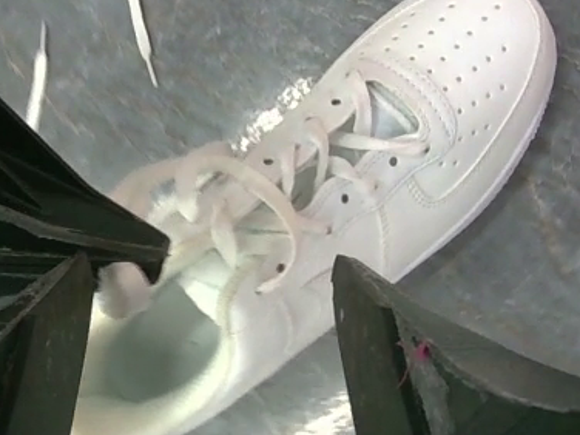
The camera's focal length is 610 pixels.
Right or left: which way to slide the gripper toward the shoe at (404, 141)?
Right
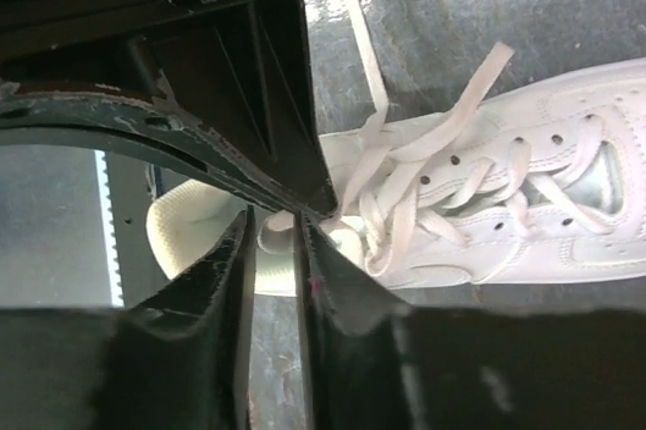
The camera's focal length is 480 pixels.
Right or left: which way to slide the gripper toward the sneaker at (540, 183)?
Right
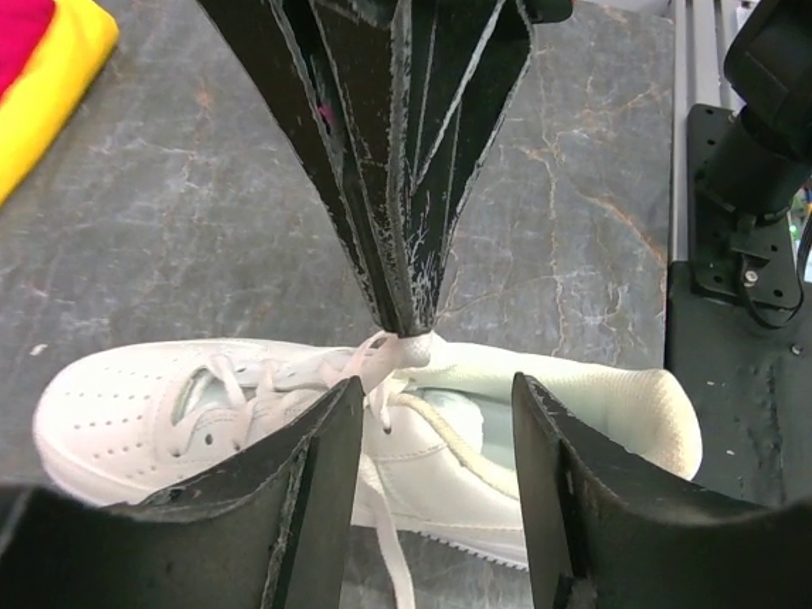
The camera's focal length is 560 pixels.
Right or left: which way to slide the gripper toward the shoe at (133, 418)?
Left
